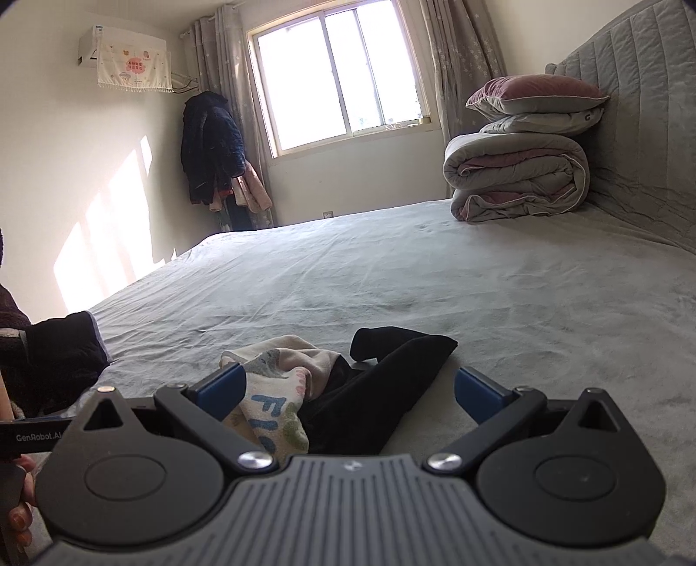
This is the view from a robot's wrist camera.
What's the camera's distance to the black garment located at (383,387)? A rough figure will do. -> 30 centimeters.
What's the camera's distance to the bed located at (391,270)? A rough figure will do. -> 72 centimeters.
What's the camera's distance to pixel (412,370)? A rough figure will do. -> 33 centimeters.
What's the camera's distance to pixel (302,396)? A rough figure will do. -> 23 centimeters.
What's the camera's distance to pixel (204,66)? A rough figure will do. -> 222 centimeters.
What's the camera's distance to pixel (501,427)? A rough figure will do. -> 7 centimeters.
